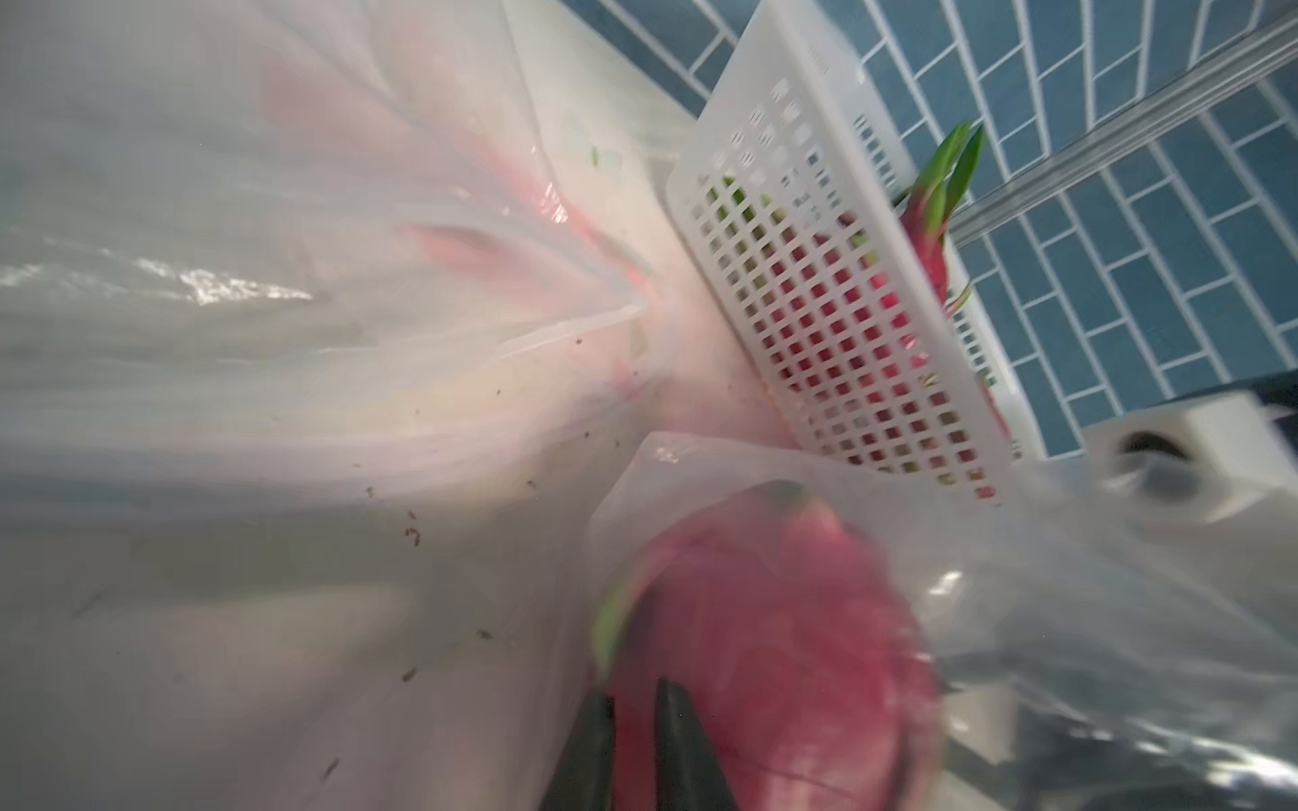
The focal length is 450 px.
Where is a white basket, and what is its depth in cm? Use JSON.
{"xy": [795, 164], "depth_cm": 22.1}
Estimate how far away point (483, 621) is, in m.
0.132
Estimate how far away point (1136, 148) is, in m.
0.525
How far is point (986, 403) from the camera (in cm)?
20.8
